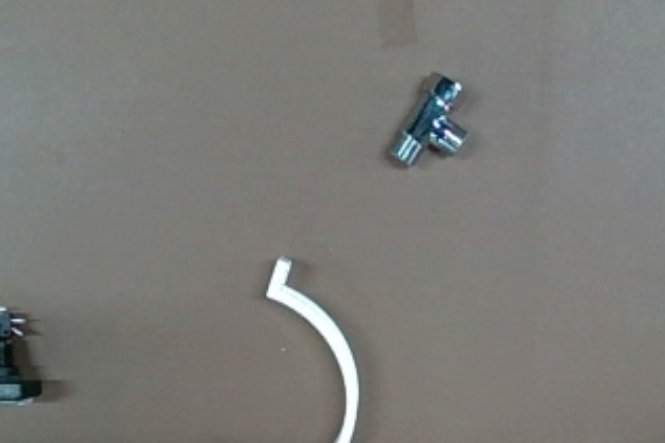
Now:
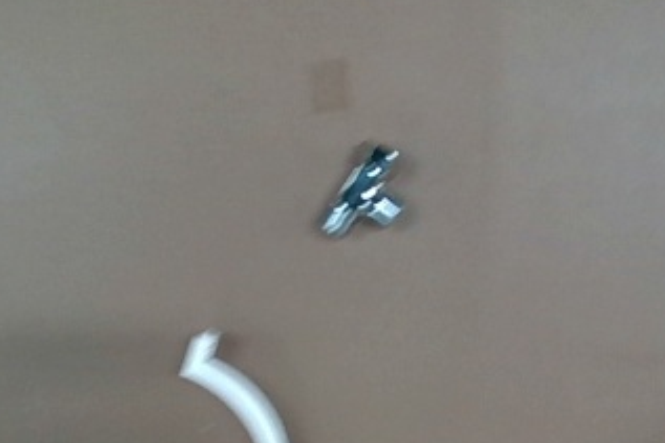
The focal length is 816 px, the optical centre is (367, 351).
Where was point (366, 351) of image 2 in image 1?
[433, 273]
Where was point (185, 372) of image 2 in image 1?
[265, 296]
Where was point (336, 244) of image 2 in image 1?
[405, 172]
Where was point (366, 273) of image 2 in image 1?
[432, 200]
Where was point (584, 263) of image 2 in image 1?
[637, 185]
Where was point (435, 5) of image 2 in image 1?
out of view
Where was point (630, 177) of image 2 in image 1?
out of view
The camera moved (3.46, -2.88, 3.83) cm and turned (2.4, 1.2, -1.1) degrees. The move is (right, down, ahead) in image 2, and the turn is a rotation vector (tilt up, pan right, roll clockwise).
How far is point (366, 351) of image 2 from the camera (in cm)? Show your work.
Match in image 1: (433, 273)
Lens distortion: small
Without the rotation = (433, 273) rotated by (-2.4, -1.2, 1.1) degrees = (417, 309)
Disparity in x = 417 − 366 = 51 px
Pixels from centre = 417 − 367 = 50 px
Depth = (focal length × move right − pixels from centre × move ahead) ÷ disparity = (816 × 3.46 − 50 × 3.83) ÷ 51 = (2823.36 − 191.5) ÷ 51 = 2631.86 ÷ 51 = 51.6 cm
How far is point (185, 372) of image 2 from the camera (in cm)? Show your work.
Match in image 1: (265, 296)
Lens distortion: small
Without the rotation = (265, 296) rotated by (-2.4, -1.2, 1.1) degrees = (249, 328)
Disparity in x = 249 − 185 = 64 px
Pixels from centre = 249 − 367 = -118 px
Depth = (focal length × move right − pixels from centre × move ahead) ÷ disparity = (816 × 3.46 − (-118) × 3.83) ÷ 64 = (2823.36 − (-451.94)) ÷ 64 = 3275.3 ÷ 64 = 51.2 cm
